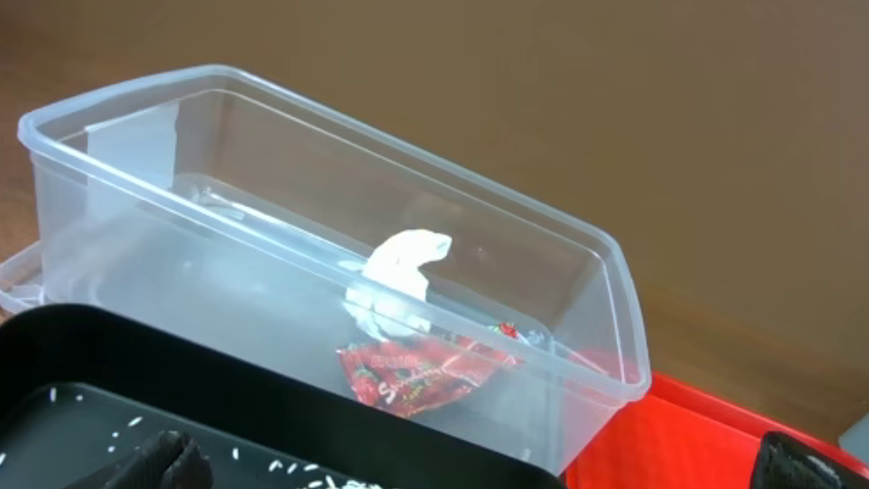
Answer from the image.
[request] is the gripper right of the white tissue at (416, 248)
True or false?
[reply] True
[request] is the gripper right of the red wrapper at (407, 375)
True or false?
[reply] True
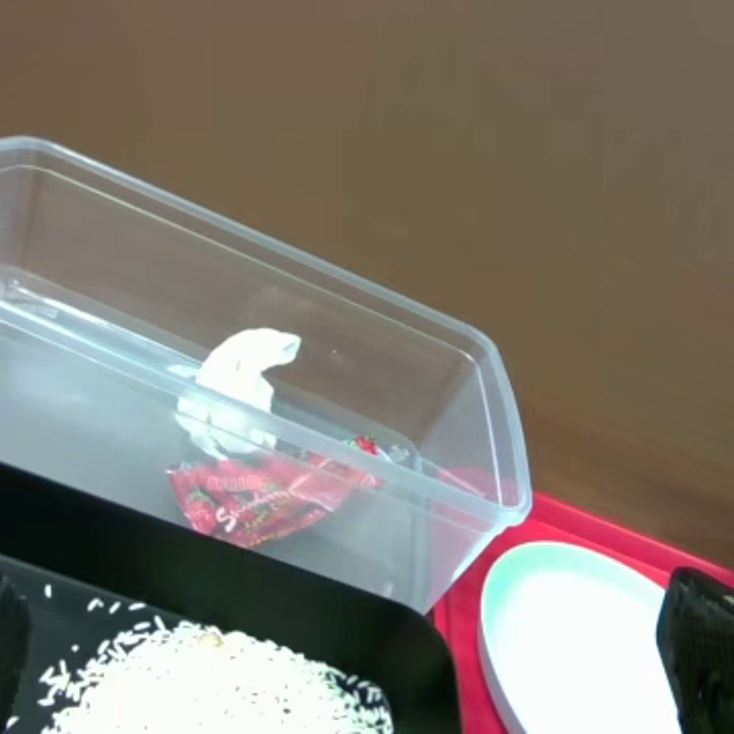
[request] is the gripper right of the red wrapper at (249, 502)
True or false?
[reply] True
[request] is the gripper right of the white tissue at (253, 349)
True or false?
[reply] True
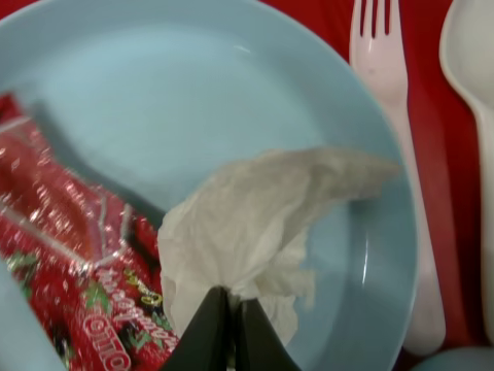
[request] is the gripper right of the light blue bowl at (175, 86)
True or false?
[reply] True
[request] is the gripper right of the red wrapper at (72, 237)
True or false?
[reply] True
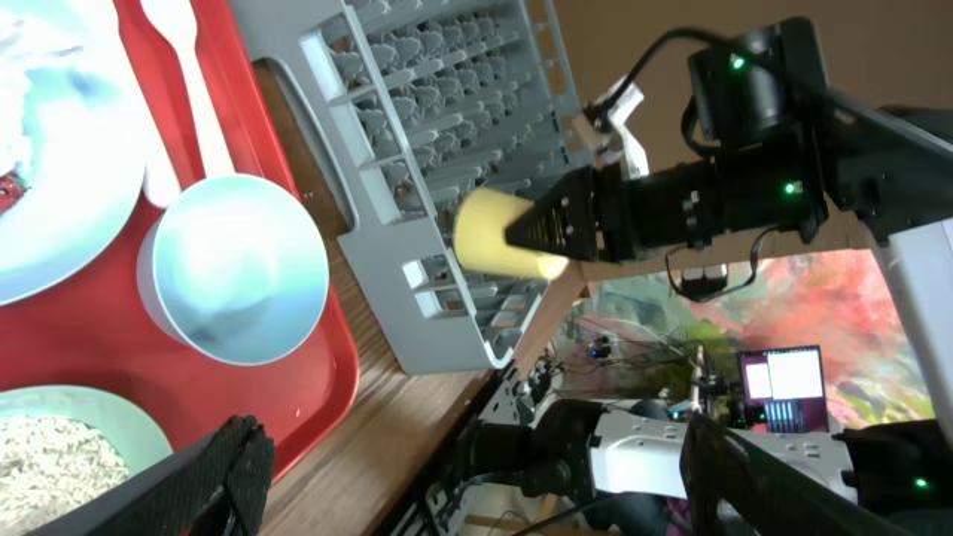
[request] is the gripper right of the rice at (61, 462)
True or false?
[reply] True
